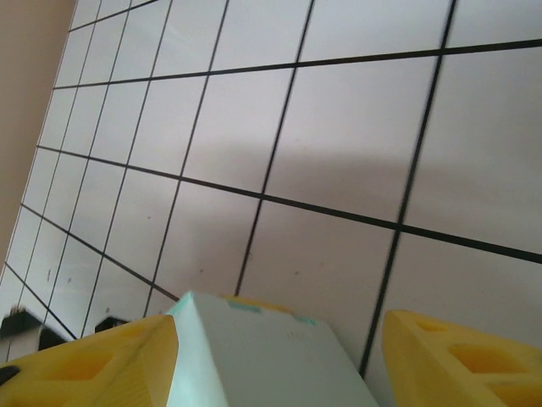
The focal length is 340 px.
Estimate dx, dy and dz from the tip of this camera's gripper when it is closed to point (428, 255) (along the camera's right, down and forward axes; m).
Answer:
(0.079, -0.009, 0.078)

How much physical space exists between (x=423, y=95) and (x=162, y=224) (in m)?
0.238

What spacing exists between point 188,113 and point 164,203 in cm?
8.8

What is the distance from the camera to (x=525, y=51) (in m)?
0.161

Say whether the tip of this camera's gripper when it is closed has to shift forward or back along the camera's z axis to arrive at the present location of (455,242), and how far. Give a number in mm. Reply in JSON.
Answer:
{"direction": "forward", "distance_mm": 72}

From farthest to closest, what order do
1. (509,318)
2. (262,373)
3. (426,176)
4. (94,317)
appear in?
(94,317)
(426,176)
(509,318)
(262,373)

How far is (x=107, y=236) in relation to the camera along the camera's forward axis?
36.8cm

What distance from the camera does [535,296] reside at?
0.143m

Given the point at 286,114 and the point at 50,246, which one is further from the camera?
the point at 50,246

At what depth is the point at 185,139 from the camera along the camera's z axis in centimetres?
31.2

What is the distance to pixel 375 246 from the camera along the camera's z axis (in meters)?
0.188

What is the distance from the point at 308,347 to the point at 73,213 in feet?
1.289

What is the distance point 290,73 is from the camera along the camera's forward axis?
248 millimetres

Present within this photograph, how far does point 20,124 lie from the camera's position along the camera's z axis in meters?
0.576

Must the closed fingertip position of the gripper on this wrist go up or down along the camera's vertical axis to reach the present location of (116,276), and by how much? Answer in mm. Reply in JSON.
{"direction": "down", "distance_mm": 37}

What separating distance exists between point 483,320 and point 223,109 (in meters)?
0.234

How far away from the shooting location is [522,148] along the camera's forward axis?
0.155 meters

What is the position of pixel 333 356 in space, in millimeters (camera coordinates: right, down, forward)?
(30, 72, 161)

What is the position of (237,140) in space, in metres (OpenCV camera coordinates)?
(-0.027, -0.054, 0.269)

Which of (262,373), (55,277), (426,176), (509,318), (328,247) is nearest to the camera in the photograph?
(262,373)

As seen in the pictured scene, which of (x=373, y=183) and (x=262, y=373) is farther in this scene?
(x=373, y=183)

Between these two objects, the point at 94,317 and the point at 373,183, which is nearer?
the point at 373,183

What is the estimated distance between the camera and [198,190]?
288 mm

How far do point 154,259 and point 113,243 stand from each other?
0.256ft

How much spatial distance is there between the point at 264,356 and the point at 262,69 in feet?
0.714

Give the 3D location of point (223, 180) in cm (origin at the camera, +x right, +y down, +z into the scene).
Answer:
(-3.8, -2.2, 27.1)

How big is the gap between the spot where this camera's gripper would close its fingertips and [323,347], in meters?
0.081
